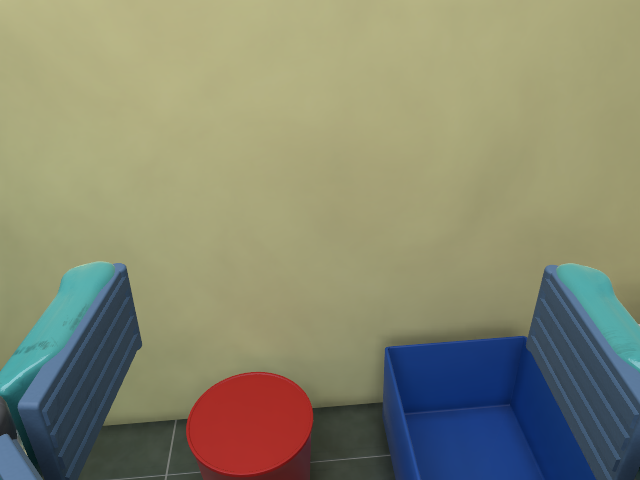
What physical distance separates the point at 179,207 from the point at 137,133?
167mm

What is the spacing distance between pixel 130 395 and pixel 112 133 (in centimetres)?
69.0

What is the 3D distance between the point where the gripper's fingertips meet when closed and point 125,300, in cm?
4.9

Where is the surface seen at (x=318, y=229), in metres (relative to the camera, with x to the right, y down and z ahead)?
(-0.003, -0.022, 1.164)

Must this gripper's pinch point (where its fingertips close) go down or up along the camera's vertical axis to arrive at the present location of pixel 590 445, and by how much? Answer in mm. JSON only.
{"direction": "down", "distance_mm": 24}

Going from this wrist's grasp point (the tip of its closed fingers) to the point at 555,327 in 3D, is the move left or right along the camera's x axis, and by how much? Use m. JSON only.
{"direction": "right", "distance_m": 0.048}

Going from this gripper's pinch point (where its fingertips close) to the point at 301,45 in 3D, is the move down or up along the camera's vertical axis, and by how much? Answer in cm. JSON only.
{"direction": "up", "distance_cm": 35.1}

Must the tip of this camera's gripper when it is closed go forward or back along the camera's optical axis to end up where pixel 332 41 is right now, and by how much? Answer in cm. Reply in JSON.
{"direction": "forward", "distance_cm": 82.6}

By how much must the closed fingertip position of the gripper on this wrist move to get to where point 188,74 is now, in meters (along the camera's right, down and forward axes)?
(-0.233, -0.305, 0.838)

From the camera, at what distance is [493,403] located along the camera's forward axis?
4.686 ft

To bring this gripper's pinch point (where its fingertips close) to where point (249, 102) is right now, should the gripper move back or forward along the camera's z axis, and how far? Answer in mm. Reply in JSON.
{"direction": "forward", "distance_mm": 873}

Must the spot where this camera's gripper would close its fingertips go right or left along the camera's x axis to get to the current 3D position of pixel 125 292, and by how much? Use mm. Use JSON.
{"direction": "left", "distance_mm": 48}

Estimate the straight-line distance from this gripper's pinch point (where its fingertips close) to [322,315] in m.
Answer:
1.166

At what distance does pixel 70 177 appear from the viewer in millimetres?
1060

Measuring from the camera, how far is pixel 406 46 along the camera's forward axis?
3.202 ft

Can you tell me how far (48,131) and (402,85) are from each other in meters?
0.648

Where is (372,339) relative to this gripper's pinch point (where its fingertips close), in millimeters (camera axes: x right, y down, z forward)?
(123, 224, 1207)

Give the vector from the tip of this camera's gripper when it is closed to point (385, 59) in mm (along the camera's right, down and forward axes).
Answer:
(112, -335, 850)

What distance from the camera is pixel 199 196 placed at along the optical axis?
1102 millimetres

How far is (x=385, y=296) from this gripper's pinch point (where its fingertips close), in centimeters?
115.4
